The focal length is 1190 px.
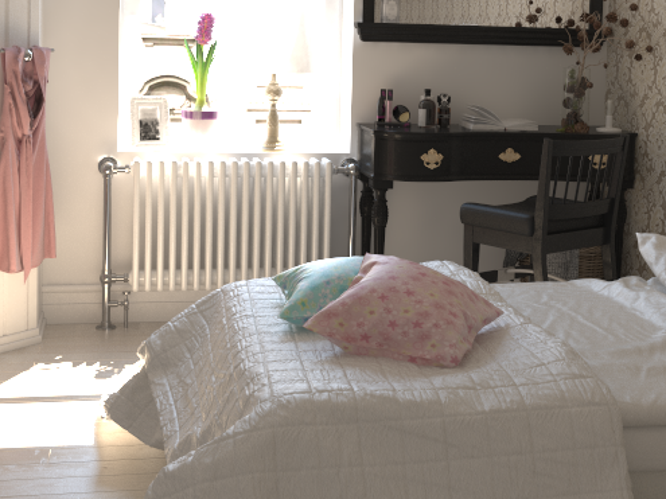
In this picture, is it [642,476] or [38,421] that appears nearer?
[642,476]

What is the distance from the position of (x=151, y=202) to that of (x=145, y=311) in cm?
49

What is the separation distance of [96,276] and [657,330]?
8.49 feet

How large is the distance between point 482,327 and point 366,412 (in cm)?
56

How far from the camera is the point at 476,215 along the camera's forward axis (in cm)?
428

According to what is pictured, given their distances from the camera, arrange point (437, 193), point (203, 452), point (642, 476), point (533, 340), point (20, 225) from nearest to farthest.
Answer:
point (203, 452) < point (642, 476) < point (533, 340) < point (20, 225) < point (437, 193)

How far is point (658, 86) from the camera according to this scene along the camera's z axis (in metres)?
4.58

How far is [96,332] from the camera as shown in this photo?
474cm

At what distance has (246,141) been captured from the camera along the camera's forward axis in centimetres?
514

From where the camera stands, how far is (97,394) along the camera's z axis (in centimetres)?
397

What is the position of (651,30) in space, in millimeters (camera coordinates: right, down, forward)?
(1268, -868, 4618)

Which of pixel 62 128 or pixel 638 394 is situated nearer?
pixel 638 394

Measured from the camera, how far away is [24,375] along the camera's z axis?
4.16 metres

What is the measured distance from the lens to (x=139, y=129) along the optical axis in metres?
4.83

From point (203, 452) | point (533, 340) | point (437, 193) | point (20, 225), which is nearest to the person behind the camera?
point (203, 452)

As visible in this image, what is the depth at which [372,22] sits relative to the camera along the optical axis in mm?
4852

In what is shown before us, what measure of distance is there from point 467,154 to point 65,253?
1657mm

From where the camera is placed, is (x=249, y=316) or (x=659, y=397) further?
(x=249, y=316)

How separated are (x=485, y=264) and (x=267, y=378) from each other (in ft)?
9.26

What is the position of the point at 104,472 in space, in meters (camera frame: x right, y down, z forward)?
(-0.61, 0.59, 3.31)

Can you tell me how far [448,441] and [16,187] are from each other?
252 cm

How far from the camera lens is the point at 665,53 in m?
4.51

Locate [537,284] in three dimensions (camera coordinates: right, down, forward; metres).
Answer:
(0.60, 0.10, 3.48)
